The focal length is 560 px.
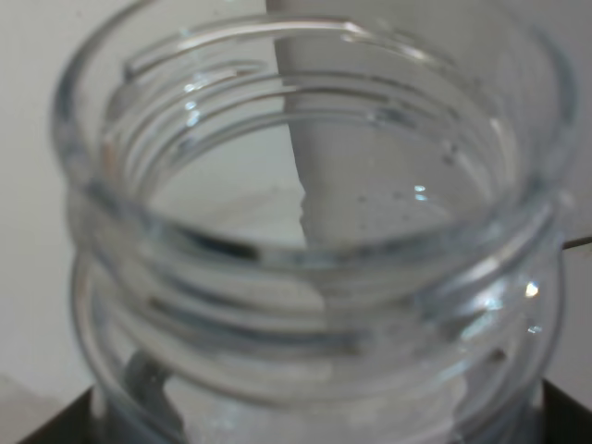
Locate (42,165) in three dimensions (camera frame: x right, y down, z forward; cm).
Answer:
(-10.7, -2.6, 23.9)

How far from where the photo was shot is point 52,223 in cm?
24.2

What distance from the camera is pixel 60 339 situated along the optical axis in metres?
0.236

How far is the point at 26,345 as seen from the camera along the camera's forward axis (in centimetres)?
22.7

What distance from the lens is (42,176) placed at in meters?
0.238

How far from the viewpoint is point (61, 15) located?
10.26 inches

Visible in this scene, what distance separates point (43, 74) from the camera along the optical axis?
247 mm

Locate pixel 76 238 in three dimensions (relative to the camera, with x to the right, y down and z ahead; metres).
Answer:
(-0.095, 0.005, 0.244)

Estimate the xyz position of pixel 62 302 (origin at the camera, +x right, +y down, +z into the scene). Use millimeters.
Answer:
(-99, 33, 240)

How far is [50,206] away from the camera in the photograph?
24.1 cm

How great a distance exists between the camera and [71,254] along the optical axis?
245mm

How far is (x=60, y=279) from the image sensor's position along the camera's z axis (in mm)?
242
